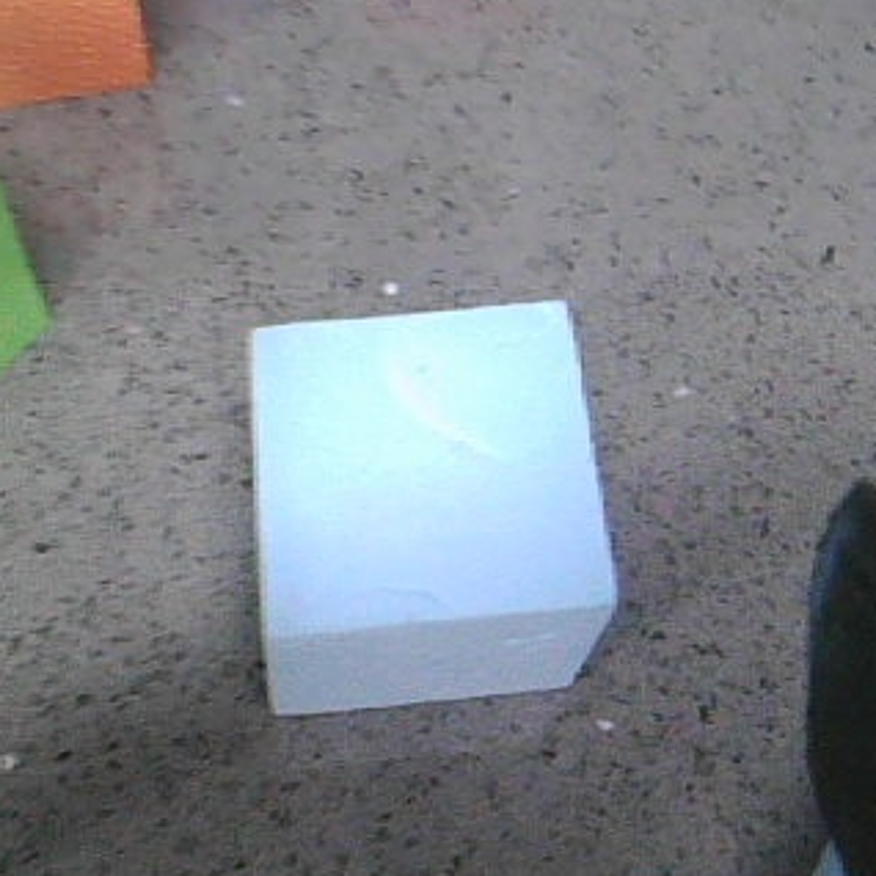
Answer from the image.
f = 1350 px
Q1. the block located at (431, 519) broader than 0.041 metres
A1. Yes.

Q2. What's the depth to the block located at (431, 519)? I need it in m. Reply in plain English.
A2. The distance from the camera to the block located at (431, 519) is 0.23 metres.

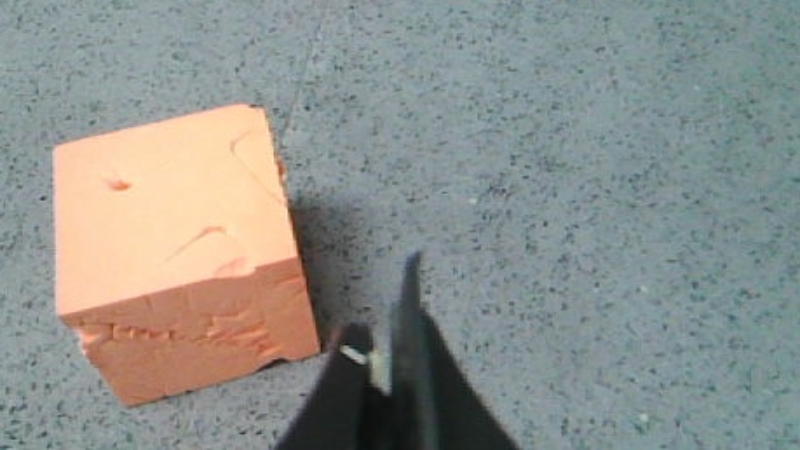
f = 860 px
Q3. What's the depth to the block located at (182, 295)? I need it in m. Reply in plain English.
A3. The distance from the camera to the block located at (182, 295) is 0.23 metres.

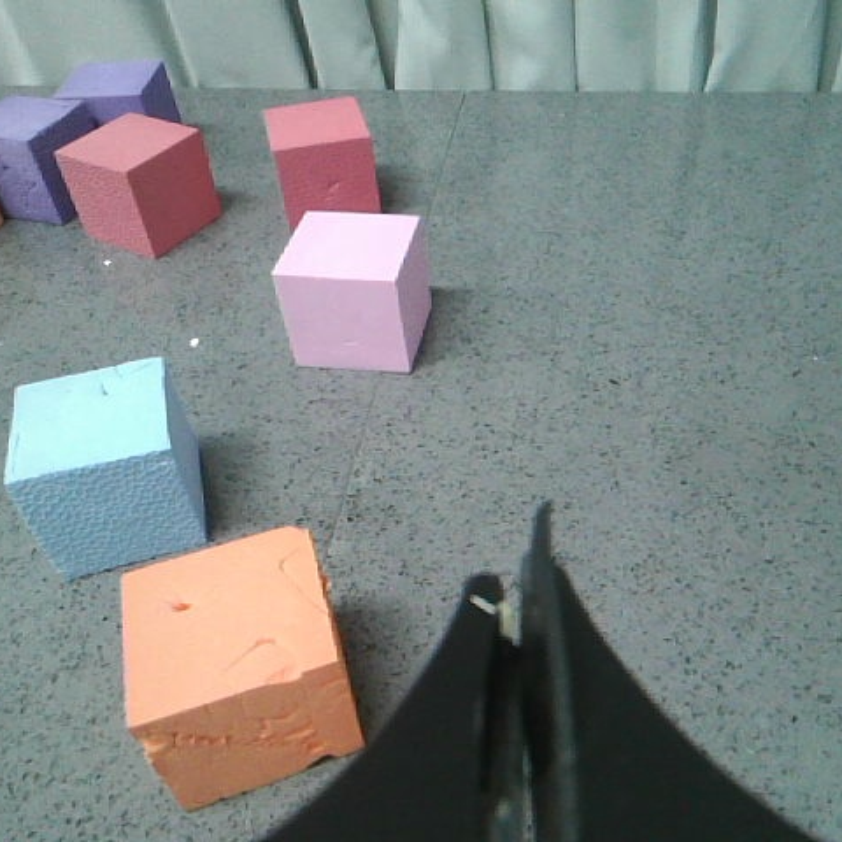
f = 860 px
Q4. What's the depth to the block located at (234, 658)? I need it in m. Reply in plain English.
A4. The distance from the camera to the block located at (234, 658) is 0.27 metres.

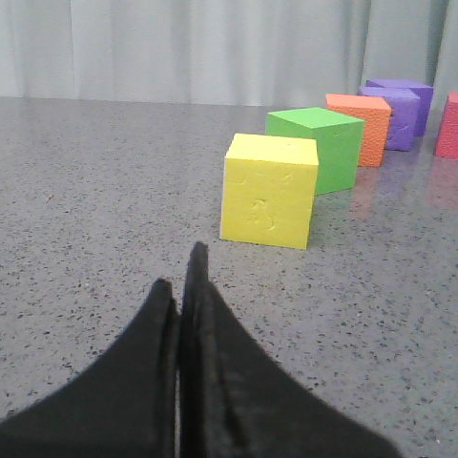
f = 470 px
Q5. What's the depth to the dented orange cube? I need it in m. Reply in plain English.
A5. The distance from the camera to the dented orange cube is 0.46 metres.

